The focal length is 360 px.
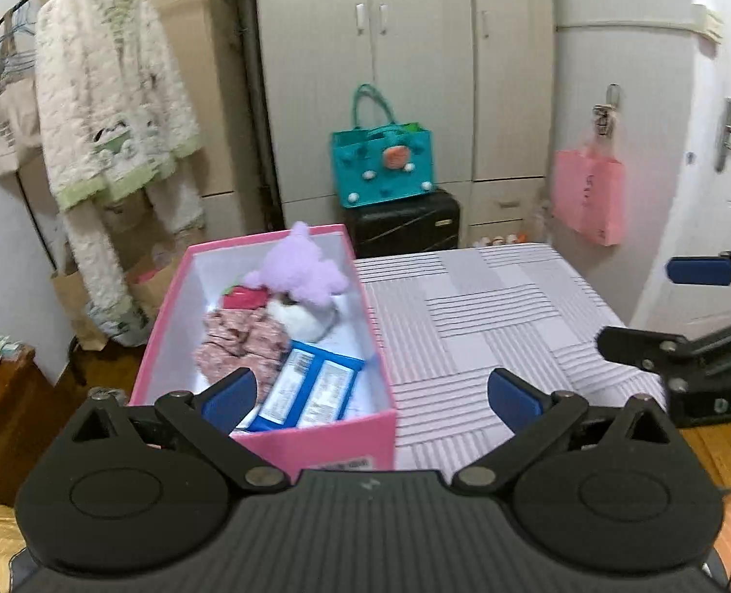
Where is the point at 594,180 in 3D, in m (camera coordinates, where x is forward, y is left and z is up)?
(0.926, -0.714, 0.357)

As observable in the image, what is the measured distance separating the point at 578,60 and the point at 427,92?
58.7 cm

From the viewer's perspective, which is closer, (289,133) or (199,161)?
(289,133)

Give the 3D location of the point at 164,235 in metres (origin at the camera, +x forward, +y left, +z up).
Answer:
(1.119, 0.702, 0.209)

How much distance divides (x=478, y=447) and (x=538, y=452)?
10.81 inches

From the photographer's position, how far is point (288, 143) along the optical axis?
1051 millimetres

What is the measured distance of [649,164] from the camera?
730mm

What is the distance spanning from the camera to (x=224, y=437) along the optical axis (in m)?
0.07

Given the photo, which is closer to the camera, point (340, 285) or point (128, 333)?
point (340, 285)

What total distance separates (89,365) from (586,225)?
6.596 ft

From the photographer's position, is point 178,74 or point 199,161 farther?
point 199,161

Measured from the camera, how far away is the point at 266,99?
0.92 m

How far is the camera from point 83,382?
3.770 ft

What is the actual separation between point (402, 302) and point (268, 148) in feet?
2.63

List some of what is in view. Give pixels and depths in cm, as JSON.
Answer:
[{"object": "red strawberry toy", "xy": [243, 298], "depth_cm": 39.0}, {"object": "pink box", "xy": [316, 439], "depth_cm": 22.5}, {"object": "purple plush toy", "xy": [301, 274], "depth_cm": 38.0}, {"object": "striped counter", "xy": [486, 327], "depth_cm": 44.2}, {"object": "floral scrunchie", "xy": [238, 344], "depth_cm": 34.9}, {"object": "blue packet", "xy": [311, 388], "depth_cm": 34.8}]

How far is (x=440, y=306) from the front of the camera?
482 mm

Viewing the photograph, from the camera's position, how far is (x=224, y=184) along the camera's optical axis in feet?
3.92

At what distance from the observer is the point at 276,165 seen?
3.554 ft
